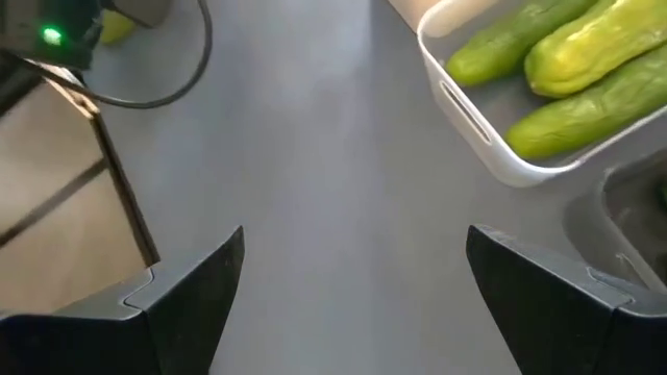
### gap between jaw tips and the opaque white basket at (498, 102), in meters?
0.242 m

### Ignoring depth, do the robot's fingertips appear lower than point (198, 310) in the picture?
no

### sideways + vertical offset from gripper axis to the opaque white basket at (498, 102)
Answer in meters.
right 0.132 m, up 0.023 m

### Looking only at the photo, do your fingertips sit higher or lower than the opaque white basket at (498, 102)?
lower

